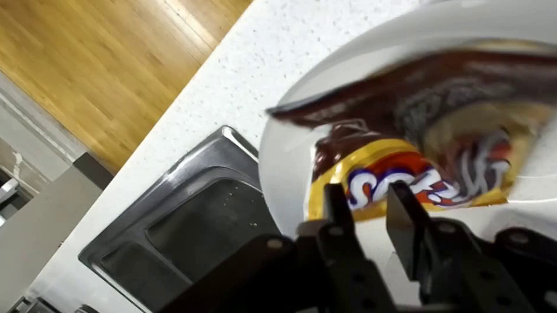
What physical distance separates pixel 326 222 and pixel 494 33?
0.093 metres

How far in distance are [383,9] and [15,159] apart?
3290 mm

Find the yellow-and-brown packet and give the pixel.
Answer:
(431, 126)

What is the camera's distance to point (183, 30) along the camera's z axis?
1.650 m

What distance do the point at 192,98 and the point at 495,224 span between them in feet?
0.759

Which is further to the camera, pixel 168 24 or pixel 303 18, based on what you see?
pixel 168 24

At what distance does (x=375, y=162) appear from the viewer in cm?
18.6

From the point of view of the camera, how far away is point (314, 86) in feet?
0.601

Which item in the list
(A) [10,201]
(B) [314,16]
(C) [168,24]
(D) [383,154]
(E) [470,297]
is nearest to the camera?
(E) [470,297]

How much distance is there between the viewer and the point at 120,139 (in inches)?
95.49

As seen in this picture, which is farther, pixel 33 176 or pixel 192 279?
pixel 33 176

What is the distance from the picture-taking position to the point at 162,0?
1610 mm

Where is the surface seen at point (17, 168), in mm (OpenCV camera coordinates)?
(-1807, 83, 3009)

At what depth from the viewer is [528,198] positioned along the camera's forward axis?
0.745 feet

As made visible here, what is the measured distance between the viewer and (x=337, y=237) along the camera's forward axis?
0.407 feet

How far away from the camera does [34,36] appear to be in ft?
7.228

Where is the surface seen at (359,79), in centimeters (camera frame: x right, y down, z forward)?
(3.3, -3.1, 17.6)

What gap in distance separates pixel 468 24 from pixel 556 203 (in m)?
0.122
